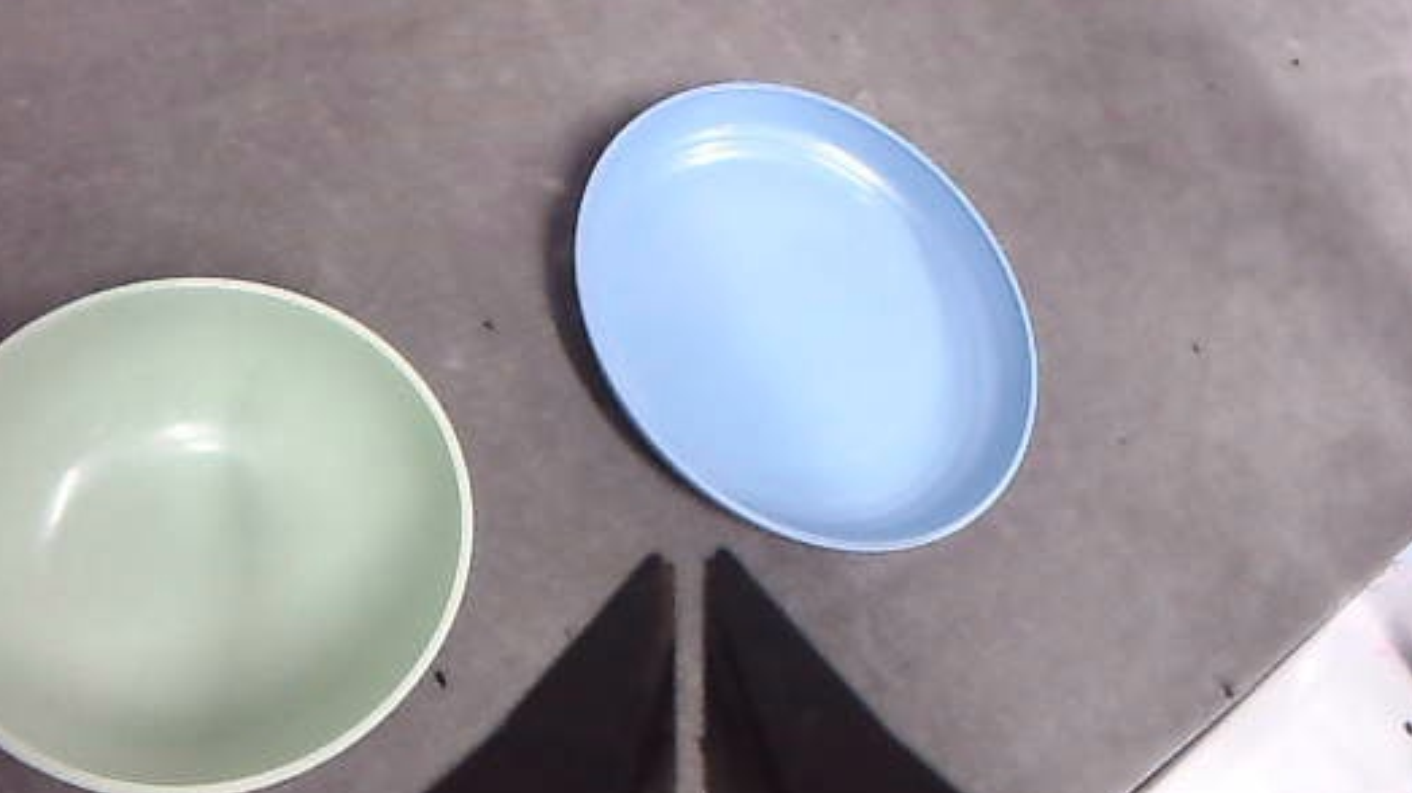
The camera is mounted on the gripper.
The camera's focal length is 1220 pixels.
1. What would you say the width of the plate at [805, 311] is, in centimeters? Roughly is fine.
20 centimeters
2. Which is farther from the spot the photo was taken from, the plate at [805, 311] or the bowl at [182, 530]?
The plate
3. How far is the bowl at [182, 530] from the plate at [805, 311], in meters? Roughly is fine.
0.24 meters
